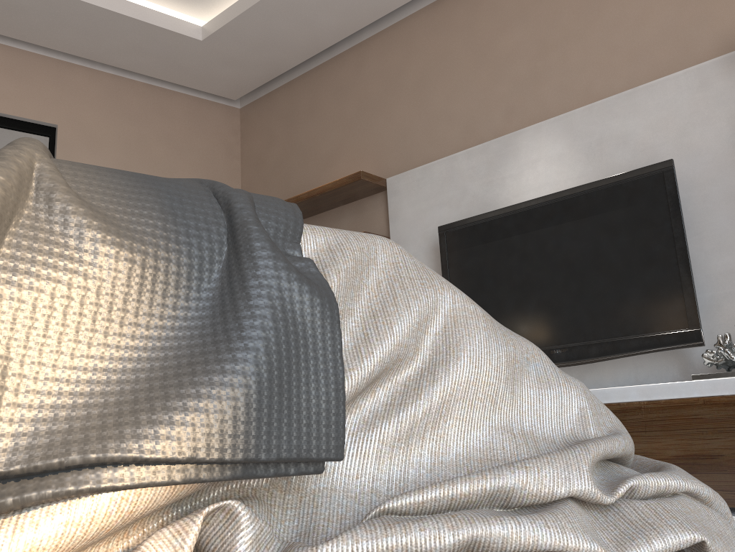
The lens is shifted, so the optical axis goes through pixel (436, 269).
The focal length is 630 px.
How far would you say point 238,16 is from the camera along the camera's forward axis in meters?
3.41

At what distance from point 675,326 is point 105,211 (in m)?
2.13

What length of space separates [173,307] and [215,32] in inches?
139

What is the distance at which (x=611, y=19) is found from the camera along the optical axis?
9.05 feet

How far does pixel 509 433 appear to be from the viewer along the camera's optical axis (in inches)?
23.2

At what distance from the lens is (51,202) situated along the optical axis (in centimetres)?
42

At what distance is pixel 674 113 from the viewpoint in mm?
2495

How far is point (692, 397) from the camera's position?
195 cm

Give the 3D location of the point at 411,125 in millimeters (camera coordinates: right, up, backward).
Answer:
(-135, 776, -3400)

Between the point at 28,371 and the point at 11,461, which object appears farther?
the point at 28,371

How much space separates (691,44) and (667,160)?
56cm

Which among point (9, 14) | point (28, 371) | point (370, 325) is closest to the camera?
point (28, 371)

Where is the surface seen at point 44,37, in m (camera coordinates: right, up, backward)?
(-2.14, 1.27, -3.44)

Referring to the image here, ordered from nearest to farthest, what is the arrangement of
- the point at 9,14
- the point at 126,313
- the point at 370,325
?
the point at 126,313, the point at 370,325, the point at 9,14

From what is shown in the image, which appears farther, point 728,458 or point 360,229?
point 360,229

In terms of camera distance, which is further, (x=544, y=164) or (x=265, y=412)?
(x=544, y=164)

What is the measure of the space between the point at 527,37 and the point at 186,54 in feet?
6.67

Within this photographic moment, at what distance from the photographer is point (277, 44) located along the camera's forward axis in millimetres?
3684

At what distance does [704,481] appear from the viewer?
1.89 metres

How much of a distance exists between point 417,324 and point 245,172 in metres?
3.95

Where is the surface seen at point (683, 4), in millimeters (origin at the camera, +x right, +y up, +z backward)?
(1006, 1078, -2570)

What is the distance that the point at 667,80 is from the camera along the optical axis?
8.30 ft

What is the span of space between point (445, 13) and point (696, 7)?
4.35ft
